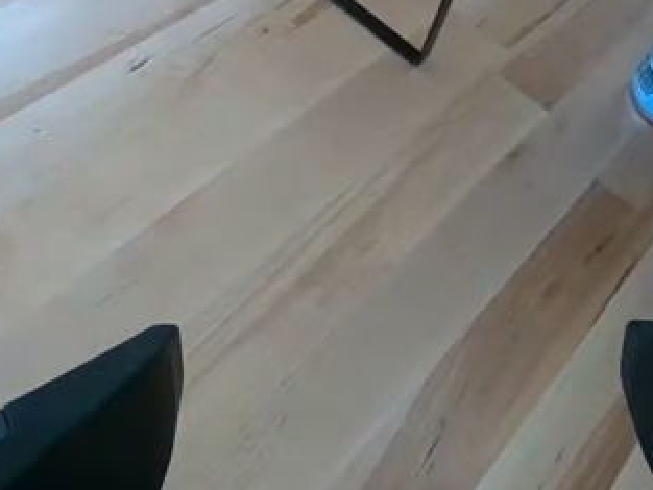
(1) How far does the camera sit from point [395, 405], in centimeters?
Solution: ~28.4 cm
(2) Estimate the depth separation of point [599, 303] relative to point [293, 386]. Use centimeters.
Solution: ~4.6 cm
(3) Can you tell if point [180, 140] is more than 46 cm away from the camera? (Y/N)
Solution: N
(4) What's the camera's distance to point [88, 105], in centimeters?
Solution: ~33.1 cm
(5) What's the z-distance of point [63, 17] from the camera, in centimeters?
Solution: ~35.5 cm
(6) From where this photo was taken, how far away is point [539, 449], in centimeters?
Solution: ~28.6 cm
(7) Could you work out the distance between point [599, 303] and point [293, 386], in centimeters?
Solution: ~15.7 cm
